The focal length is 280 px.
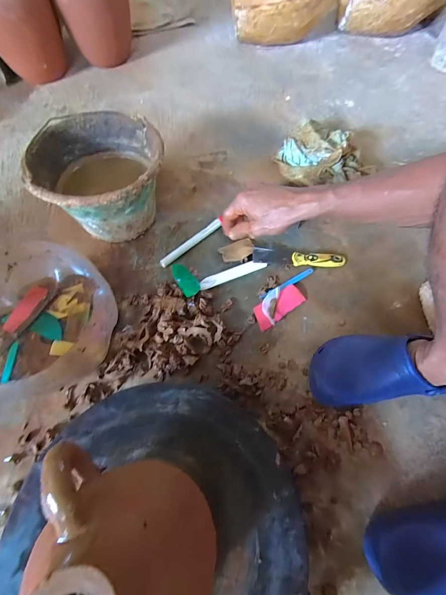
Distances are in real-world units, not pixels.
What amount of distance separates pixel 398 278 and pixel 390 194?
293mm

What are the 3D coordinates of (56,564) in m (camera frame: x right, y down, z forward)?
(-0.105, 0.169, 0.178)

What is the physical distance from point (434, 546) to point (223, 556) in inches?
10.23

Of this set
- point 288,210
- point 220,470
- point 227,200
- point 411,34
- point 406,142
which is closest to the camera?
point 220,470

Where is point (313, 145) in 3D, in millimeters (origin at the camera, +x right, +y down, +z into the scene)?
(213, -357, 664)

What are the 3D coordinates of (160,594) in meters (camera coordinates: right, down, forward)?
(-0.043, 0.204, 0.194)

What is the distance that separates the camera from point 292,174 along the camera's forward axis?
2.242ft

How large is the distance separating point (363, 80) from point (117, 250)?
3.038ft

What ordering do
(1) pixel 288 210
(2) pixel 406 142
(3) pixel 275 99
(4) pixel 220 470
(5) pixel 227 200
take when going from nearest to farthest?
(4) pixel 220 470
(1) pixel 288 210
(5) pixel 227 200
(2) pixel 406 142
(3) pixel 275 99

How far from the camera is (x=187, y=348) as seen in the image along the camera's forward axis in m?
0.500

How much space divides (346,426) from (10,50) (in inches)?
54.53

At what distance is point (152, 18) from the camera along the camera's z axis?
118.5 centimetres

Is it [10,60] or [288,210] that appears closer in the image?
[288,210]

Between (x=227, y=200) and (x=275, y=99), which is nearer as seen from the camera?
(x=227, y=200)

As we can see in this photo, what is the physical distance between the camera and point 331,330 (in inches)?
20.83

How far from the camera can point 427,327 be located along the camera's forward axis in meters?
0.511

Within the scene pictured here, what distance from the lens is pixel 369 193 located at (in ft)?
1.166

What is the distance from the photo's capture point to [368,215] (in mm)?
369

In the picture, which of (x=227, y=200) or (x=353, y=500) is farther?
(x=227, y=200)

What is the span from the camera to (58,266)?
0.536 m

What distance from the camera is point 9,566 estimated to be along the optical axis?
313mm

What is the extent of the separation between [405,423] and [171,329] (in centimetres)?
41.3

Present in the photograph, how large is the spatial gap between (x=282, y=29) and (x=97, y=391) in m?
1.206
